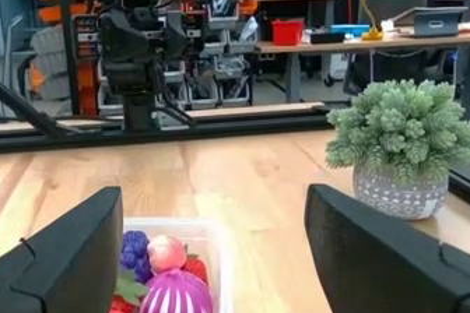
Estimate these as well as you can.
how far ahead of the gripper tips is the spiky magenta ball seen at (175, 302) along its axis
(Unit: inches)
Answer: 6.0 inches
For alignment with the spiky magenta ball seen at (175, 302), what lateral step should the arm take? (Unit: inches)
Answer: left by 0.3 inches
How much up-down offset separates the spiky magenta ball seen at (175, 302) from the TCP's approach line in the tool frame? (Unit: inches)
Answer: down by 6.5 inches
